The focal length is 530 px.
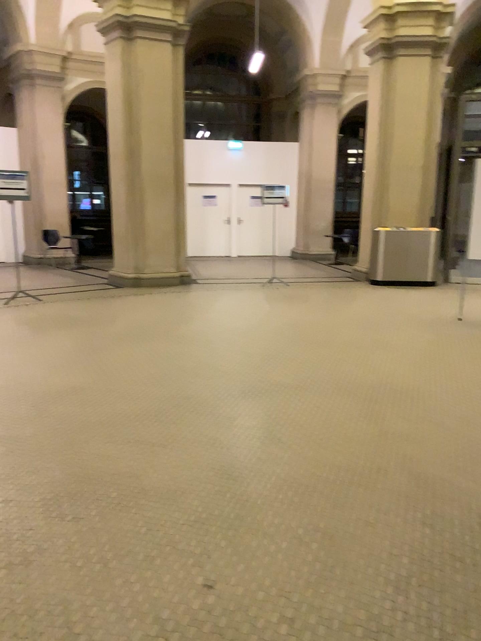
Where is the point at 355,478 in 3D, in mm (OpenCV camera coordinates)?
(595, 844, 2717)

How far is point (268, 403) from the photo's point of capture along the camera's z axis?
3.75 meters

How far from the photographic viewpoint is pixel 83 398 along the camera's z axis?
3775 millimetres

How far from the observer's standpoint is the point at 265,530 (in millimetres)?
2256

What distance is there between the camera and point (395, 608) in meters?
1.83

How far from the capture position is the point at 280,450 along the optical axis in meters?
3.02

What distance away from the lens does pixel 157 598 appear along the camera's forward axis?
73.4 inches

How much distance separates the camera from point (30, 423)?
132 inches

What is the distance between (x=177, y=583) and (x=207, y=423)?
1480 mm

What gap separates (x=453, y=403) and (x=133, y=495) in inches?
94.6

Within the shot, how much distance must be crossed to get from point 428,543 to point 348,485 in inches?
20.5

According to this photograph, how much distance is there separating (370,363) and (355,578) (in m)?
2.88

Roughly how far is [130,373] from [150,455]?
1497mm

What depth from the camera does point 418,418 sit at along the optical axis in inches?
138

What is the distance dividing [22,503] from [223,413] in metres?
1.44

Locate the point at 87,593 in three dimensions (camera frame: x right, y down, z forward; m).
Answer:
(-0.54, 0.99, 1.88)

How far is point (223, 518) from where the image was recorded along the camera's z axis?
235 centimetres

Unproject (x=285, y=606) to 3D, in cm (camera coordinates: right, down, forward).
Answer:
(16, 101, 183)
